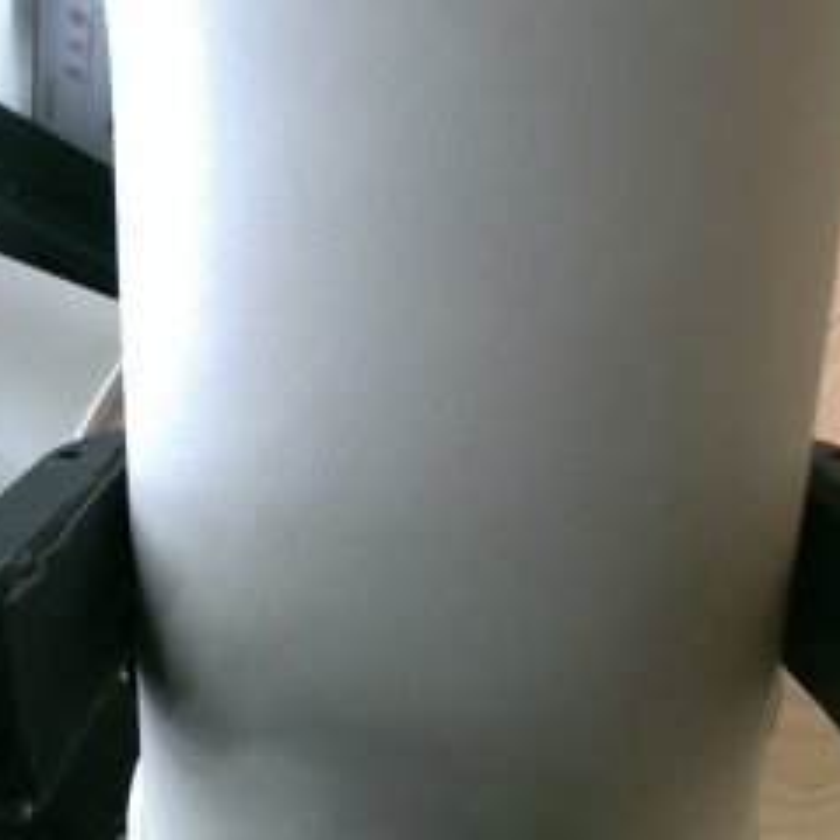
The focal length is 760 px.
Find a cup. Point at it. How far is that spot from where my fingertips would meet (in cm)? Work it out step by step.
Where the fingertips would meet: at (439, 478), depth ≈ 11.2 cm
Cup: at (481, 404), depth ≈ 6.0 cm
Ahead = object depth - fingertip depth = 6.0 - 11.2 = -5.2 cm
Right of the fingertips ≈ -0.1 cm
Down from the fingertips ≈ -1.0 cm
Straight-line distance = √(ahead² + right² + down²) = √((-5.2)² + (-0.1)² + (-1.0)²) = 5.3 cm
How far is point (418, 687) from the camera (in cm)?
6.6
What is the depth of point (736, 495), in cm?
6.7
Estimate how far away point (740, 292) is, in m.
0.061
